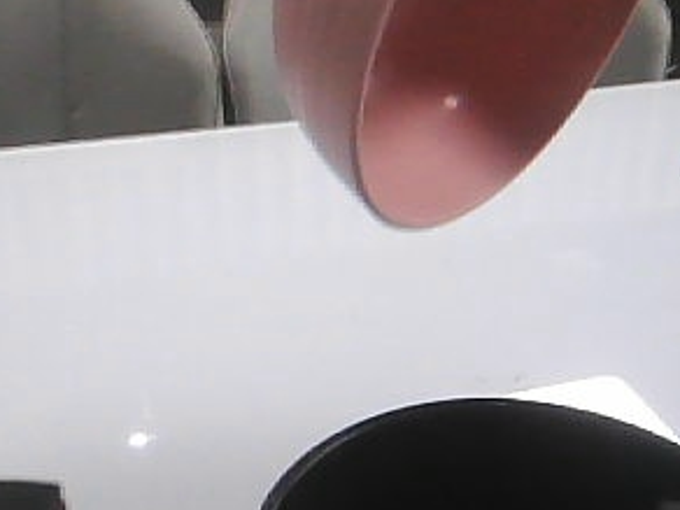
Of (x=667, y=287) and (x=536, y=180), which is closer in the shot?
(x=667, y=287)

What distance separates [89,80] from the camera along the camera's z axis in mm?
1085

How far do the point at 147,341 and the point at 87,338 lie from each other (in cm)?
3.3

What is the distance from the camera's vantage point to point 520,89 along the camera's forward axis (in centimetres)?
34.8

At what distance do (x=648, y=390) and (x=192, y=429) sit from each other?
233 millimetres

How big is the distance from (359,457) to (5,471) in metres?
0.20

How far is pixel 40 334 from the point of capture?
626 millimetres

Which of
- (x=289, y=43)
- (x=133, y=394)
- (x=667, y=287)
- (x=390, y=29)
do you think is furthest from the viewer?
(x=667, y=287)

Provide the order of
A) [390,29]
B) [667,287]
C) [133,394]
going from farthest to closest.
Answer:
[667,287] → [133,394] → [390,29]

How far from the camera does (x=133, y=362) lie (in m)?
0.60

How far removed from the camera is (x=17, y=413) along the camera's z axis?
56.0cm

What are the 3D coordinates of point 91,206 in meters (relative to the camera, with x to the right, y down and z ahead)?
(-0.165, -0.032, 0.768)

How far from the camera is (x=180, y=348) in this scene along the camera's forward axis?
24.17 inches

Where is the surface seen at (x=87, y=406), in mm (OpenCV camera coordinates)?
(-125, 75, 565)

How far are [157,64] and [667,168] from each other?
0.48 meters

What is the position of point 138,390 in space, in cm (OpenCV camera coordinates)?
(-10.2, 6.8, 57.8)

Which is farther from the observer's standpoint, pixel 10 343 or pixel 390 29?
pixel 10 343

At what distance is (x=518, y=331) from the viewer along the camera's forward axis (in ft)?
2.08

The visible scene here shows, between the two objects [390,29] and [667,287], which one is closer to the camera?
[390,29]

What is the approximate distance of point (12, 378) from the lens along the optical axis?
1.925 feet

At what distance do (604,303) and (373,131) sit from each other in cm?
37.7

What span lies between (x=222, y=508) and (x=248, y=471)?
2.8 cm

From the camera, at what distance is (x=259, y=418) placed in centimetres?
55.9
